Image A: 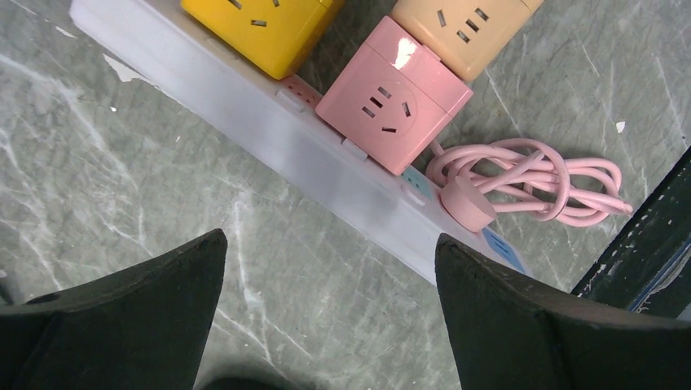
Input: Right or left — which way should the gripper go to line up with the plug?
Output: Right
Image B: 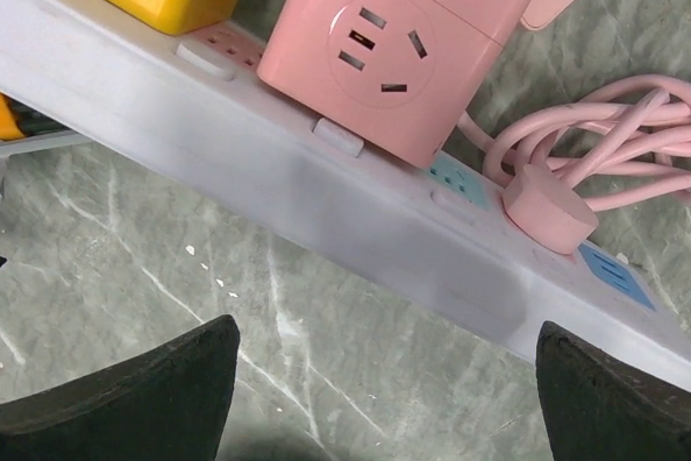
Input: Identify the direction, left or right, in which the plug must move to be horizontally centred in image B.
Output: Left
